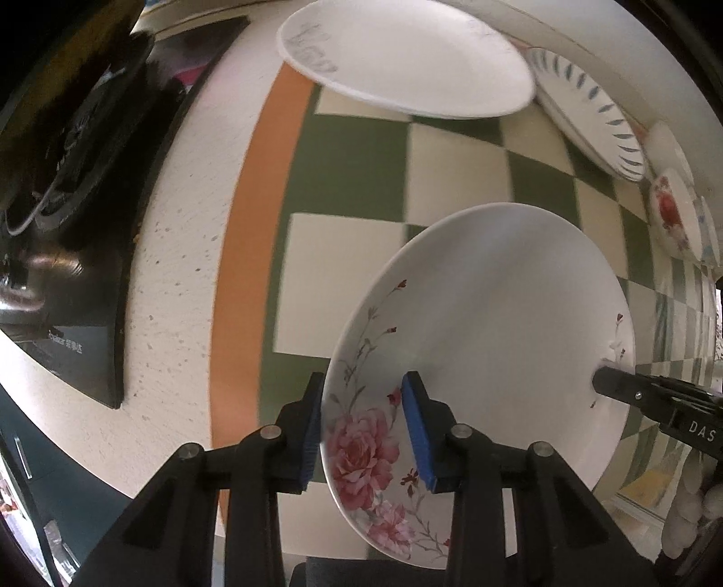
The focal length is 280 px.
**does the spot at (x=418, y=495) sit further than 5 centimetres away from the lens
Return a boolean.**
True

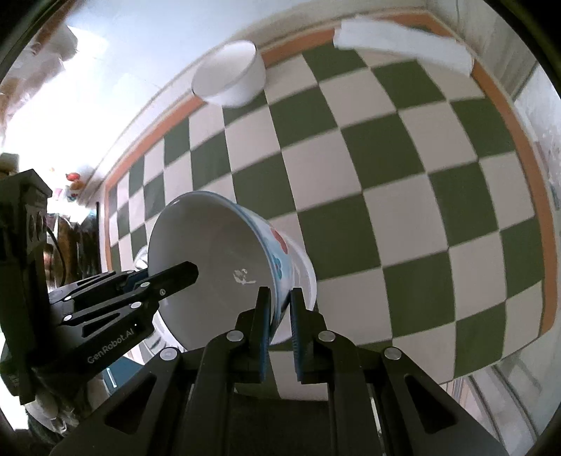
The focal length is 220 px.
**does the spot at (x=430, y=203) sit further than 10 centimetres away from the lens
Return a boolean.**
True

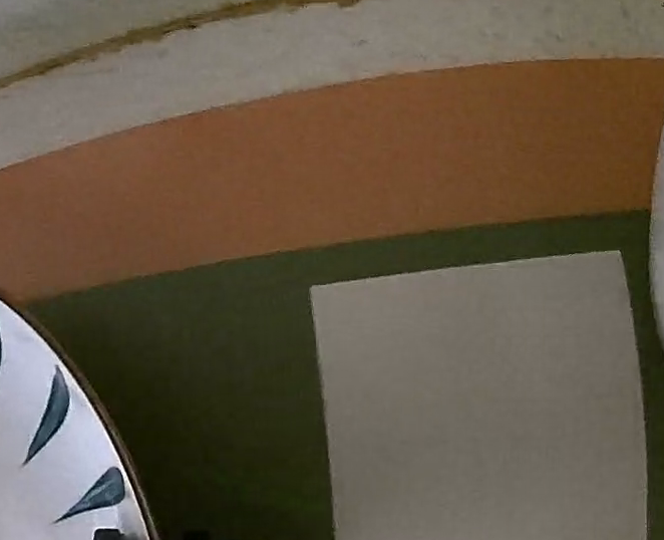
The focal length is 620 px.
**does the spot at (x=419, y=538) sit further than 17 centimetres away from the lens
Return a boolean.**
False

